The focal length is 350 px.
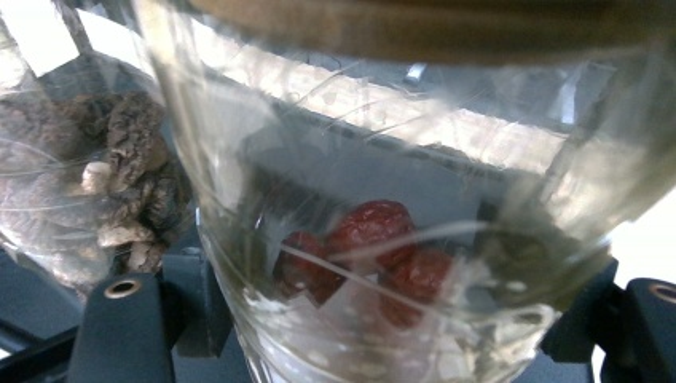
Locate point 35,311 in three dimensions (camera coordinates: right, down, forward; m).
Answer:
(-0.134, 0.053, 0.153)

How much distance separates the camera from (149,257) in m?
0.119

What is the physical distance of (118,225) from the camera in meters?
0.117

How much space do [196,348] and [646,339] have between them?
0.262 feet

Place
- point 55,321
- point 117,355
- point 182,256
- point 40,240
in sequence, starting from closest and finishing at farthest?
point 117,355, point 182,256, point 40,240, point 55,321

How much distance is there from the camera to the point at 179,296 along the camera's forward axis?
0.070m

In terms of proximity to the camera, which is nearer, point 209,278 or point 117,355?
point 117,355

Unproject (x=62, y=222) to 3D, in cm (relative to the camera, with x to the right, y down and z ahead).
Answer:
(-8.6, 0.9, 10.8)

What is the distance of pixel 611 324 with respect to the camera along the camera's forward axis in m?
0.065

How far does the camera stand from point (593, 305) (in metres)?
0.069

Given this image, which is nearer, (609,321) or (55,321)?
(609,321)

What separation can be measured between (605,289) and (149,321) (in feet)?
0.277

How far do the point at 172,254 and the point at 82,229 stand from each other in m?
0.066

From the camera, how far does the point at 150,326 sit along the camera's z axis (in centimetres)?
5.4

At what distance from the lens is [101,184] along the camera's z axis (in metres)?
0.108

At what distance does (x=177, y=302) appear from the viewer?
6.9cm
